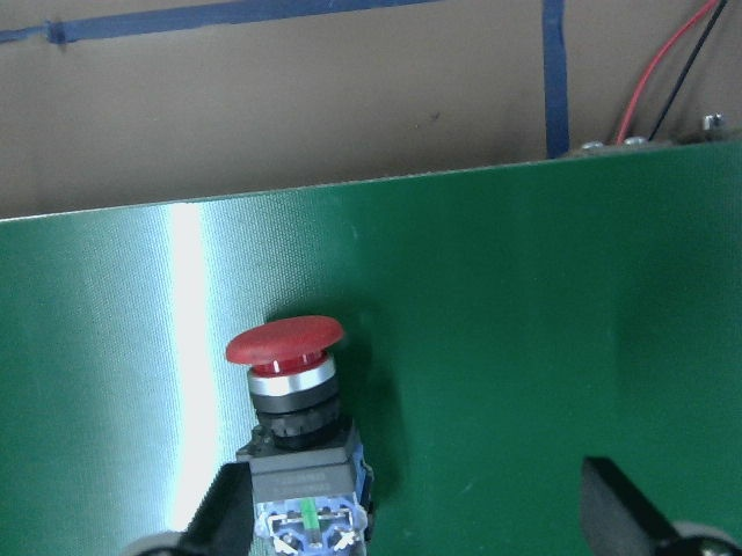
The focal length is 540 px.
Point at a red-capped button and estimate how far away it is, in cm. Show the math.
Position in the image: (284, 346)
Opposite edges: (226, 355), (341, 338)
Span in the image = √((341 − 226)² + (355 − 338)²) = 116 px
Physical span ≈ 3.9 cm
Distance from the camera = focal length × physical span ÷ span in the image = 540 × 3.9 ÷ 116 = 18.2 cm
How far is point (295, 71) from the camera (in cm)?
25.6
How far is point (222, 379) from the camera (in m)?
0.201
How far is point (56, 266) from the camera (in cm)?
20.1
